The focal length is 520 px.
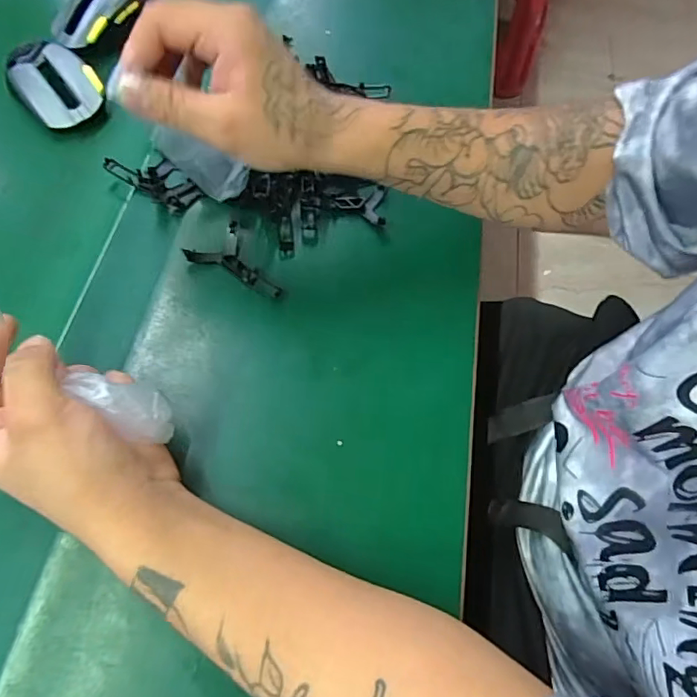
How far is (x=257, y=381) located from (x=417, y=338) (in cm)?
12.9

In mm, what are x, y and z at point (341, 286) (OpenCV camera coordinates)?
(-6, -50, 420)

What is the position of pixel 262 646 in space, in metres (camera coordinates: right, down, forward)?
(-0.040, 0.140, 0.247)

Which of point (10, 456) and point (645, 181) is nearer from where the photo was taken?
point (10, 456)

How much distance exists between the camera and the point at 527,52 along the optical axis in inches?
59.41

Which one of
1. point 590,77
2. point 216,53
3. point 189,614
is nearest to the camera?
point 189,614

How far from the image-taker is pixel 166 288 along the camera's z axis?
1.296 feet

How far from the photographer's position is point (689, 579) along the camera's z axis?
252 millimetres

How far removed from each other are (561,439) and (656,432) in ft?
0.244

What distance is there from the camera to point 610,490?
333mm

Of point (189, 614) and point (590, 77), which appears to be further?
point (590, 77)

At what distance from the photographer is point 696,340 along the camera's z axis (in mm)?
263

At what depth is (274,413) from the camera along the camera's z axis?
0.362m

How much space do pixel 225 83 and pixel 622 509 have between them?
343 millimetres

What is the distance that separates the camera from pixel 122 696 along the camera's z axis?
0.281 metres

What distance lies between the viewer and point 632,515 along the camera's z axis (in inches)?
12.12

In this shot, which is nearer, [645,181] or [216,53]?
[216,53]

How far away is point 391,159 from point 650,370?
0.201 m

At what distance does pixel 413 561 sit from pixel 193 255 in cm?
27.0

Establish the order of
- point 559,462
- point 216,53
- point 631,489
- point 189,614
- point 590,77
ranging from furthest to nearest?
point 590,77 → point 559,462 → point 631,489 → point 216,53 → point 189,614

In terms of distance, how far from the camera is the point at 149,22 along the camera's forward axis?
0.909 feet

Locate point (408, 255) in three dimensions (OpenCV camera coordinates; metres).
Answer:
(0.051, -0.079, 0.440)

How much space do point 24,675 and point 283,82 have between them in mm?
355
